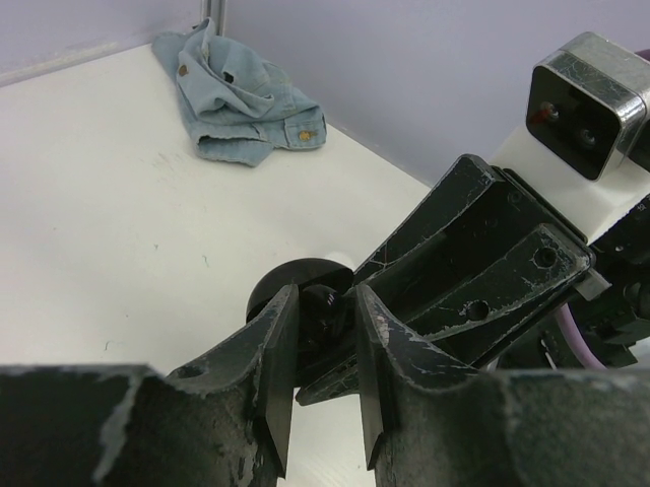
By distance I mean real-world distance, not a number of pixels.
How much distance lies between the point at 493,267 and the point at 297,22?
2.251 feet

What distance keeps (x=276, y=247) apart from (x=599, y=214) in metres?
0.39

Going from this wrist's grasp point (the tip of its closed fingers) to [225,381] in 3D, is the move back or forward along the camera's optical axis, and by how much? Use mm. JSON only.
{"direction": "back", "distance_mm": 82}

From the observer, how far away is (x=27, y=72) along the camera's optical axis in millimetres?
557

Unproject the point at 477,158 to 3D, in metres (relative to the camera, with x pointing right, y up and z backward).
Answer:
(0.065, 0.037, -0.175)

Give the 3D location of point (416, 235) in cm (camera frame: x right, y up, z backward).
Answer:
(3.8, 0.3, -17.7)

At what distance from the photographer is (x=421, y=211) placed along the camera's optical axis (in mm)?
180

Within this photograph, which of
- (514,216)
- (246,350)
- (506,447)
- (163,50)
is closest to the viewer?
(506,447)

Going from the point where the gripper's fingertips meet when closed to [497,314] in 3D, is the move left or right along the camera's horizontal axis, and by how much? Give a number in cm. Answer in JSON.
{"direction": "right", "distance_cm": 6.6}

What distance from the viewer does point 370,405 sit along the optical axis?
0.10m

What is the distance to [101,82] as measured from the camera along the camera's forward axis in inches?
23.56

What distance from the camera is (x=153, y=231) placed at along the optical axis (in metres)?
0.47

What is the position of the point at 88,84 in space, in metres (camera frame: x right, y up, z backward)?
(-0.363, 0.237, -0.587)

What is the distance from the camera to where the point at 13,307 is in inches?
14.58

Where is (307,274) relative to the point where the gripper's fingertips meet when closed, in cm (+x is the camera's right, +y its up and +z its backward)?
(-0.7, 0.7, -0.4)

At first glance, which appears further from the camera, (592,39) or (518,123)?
(518,123)

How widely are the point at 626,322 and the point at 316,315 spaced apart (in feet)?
0.69

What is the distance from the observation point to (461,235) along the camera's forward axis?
18.6cm

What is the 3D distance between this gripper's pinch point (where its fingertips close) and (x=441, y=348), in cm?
6.6

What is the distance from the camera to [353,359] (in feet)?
0.51

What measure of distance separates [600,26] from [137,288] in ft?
2.10

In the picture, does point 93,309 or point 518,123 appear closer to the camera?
point 93,309

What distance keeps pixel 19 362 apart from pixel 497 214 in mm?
405

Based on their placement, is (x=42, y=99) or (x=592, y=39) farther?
(x=42, y=99)

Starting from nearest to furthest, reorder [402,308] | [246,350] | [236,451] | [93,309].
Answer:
1. [236,451]
2. [246,350]
3. [402,308]
4. [93,309]

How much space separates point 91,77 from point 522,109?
65.5cm

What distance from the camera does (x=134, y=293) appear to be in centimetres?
41.4
